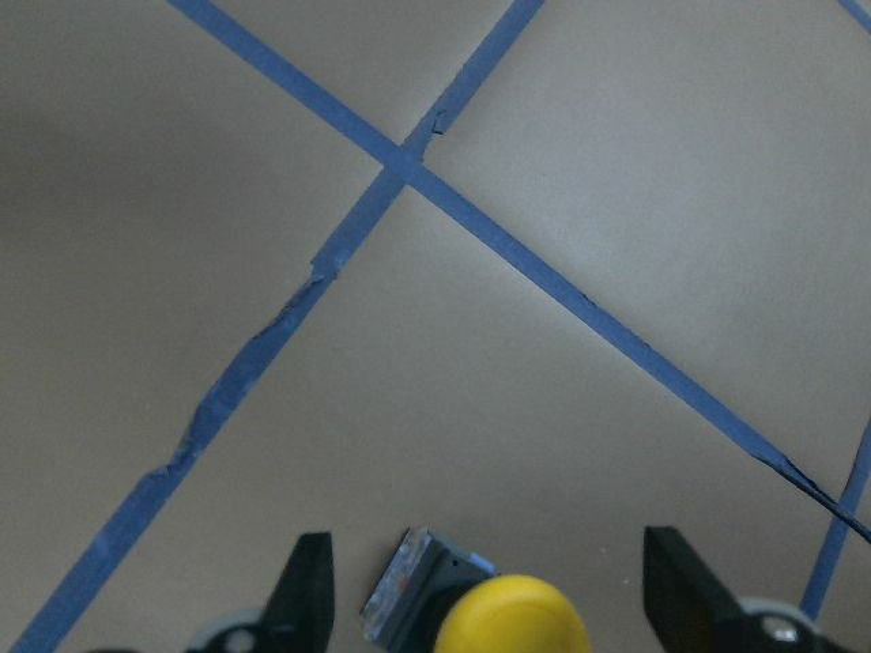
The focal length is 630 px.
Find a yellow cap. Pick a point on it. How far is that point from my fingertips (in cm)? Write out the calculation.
Where the fingertips would meet: pixel (484, 554), depth ≈ 16.0 cm
Yellow cap: pixel (509, 612), depth ≈ 14.8 cm
Forward = object depth − fingertip depth = 14.8 − 16.0 = -1.2 cm
Right of the fingertips ≈ 0.5 cm
Down from the fingertips ≈ 0.9 cm
Total distance = √(forward² + right² + down²) = √((-1.2)² + 0.5² + 0.9²) = 1.6 cm
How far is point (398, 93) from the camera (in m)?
0.24
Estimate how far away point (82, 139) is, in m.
0.20
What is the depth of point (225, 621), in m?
0.19
